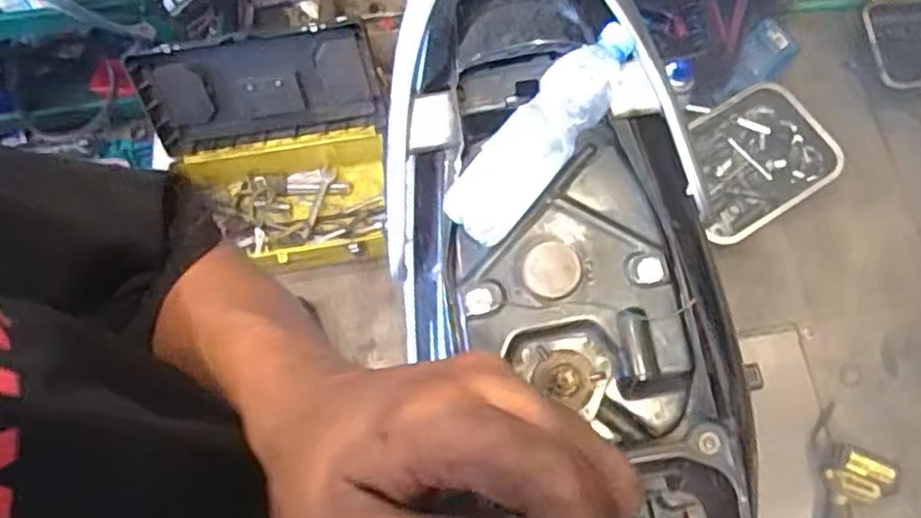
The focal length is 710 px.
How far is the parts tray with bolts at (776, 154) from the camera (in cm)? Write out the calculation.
Edge pixels: (706, 235), (841, 147)
Physical size ≈ 34.6 cm
Apparent size = √((841 - 706)² + (235 - 147)²) = 161 px
Distance = focal length × physical size / apparent size = 710 × 34.6 / 161 = 152.6 cm
